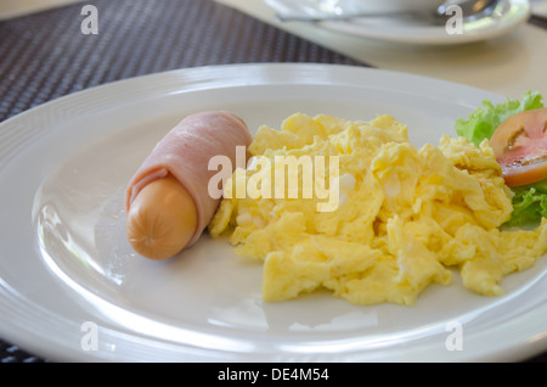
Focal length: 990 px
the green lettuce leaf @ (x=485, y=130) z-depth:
17 in.
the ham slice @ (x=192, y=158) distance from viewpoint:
15 in.
